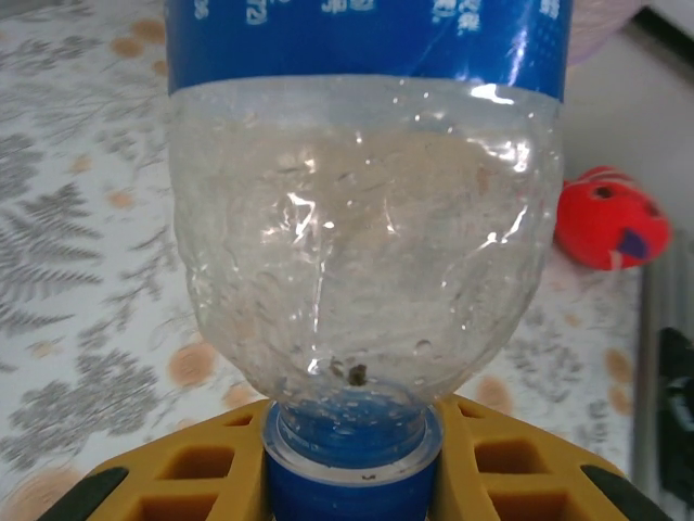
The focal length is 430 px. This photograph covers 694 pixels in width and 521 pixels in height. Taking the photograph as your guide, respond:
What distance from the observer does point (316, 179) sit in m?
0.049

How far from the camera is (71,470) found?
0.794 feet

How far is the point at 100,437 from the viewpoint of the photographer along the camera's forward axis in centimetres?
25.4

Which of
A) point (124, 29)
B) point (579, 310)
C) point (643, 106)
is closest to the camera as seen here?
point (124, 29)

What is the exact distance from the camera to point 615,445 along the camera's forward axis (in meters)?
0.399

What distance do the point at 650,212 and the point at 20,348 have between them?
57.4 cm

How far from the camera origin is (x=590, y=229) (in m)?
0.460

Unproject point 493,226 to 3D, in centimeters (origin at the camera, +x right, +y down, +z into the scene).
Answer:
(1.8, -0.4, 5.0)

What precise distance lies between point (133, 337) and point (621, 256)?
0.473 meters

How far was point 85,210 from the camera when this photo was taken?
1.051 ft

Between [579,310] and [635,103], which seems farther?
[635,103]

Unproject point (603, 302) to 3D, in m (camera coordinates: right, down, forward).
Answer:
(0.307, 0.049, 0.498)

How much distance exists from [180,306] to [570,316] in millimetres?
400

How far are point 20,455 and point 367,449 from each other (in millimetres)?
268

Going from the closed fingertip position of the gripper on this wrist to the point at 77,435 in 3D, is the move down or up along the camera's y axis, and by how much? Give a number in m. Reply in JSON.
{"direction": "down", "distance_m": 0.069}

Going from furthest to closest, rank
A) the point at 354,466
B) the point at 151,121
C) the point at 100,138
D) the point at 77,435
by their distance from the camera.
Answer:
the point at 151,121
the point at 100,138
the point at 77,435
the point at 354,466

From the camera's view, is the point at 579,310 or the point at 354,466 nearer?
the point at 354,466

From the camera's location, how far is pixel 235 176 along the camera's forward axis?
5.3 centimetres

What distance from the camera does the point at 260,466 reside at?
6.4cm

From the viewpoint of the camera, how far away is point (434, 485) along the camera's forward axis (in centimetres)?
6.6

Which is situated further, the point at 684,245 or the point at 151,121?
the point at 684,245

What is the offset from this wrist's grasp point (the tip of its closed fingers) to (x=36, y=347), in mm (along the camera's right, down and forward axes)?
(-194, 20, 171)

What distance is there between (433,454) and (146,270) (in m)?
0.296

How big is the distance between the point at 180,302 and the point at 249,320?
0.921 ft

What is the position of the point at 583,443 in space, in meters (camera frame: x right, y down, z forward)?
(0.221, 0.167, 0.386)

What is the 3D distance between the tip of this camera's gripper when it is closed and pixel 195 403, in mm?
223

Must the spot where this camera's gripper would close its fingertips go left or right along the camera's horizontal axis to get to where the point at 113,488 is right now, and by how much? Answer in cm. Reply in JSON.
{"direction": "left", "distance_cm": 3.4}
